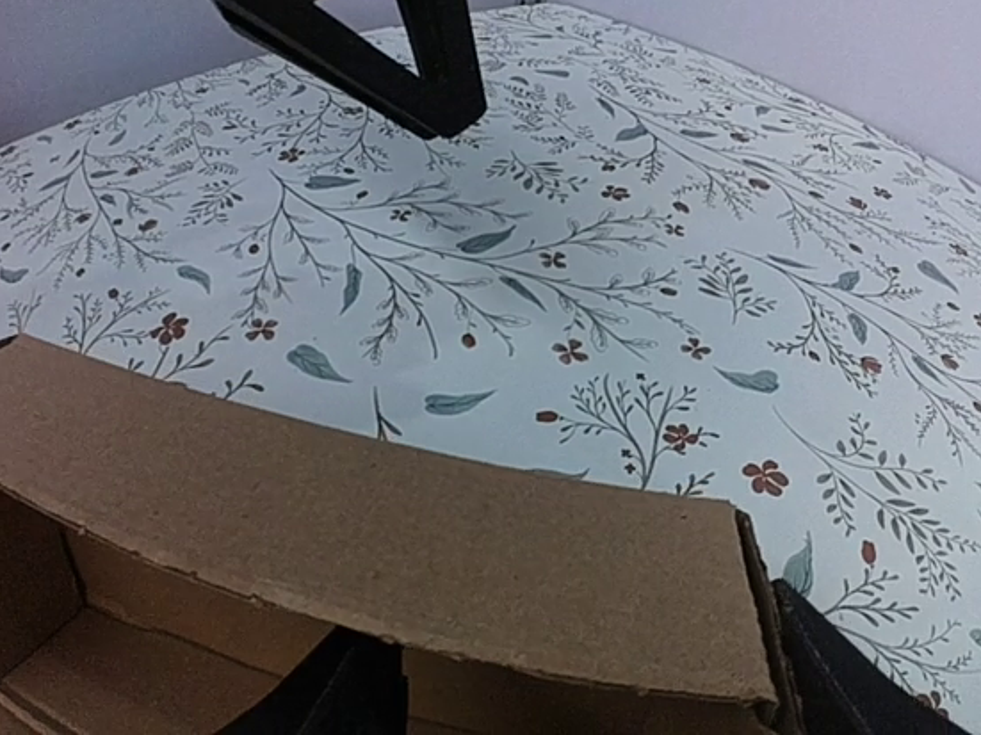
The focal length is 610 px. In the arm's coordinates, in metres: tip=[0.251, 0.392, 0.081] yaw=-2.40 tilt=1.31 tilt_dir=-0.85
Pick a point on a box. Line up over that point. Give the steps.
Box: pixel (189, 538)
Spot straight below the gripper: (577, 616)
Error right in the image: about -0.059 m
Error up in the image: about -0.004 m
Image right, in the arm's axes = (cos(yaw), sin(yaw)) = (cos(-2.40), sin(-2.40)) = (-0.737, -0.675)
Image up, in the arm's axes = (-sin(yaw), cos(yaw)) = (0.675, -0.737)
Move = error right * image right + error up * image up = -0.059 * (-0.737, -0.675) + (-0.004) * (0.675, -0.737) = (0.041, 0.043) m
Target = tip + move = (0.251, 0.392) + (0.041, 0.043) = (0.292, 0.435) m
Distance to move = sqrt(0.041^2 + 0.043^2) = 0.059 m
Already lined up (within 0.02 m)? 0.059 >= 0.02, so no
